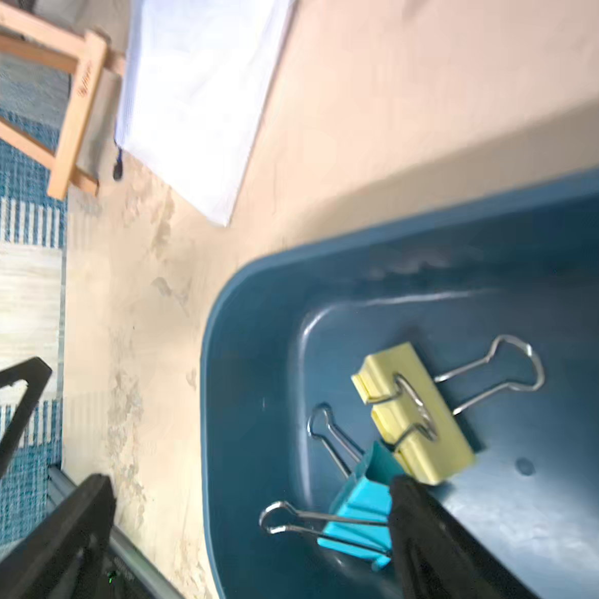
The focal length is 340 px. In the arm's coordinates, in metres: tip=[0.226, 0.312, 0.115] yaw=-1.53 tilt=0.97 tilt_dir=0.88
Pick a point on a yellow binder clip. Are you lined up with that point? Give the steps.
Yellow binder clip: pixel (396, 383)
Going straight down, the gripper lands at: (389, 444)
Offset right in the picture ≈ 0.005 m
Offset up in the picture ≈ 0.025 m
Picture right, in the arm's axes = (cos(yaw), sin(yaw)) = (cos(-1.53), sin(-1.53)) = (0.041, -0.999)
Picture up, in the arm's axes = (-sin(yaw), cos(yaw)) = (0.999, 0.041)
Move = offset right * picture right + offset up * picture up = 0.005 * (0.041, -0.999) + 0.025 * (0.999, 0.041) = (0.025, -0.004) m
New position = tip + move = (0.226, 0.312) + (0.025, -0.004) = (0.251, 0.308) m
Distance to move = sqrt(0.025^2 + (-0.004)^2) = 0.025 m
Lined up (within 0.02 m)? 0.025 >= 0.02, so no
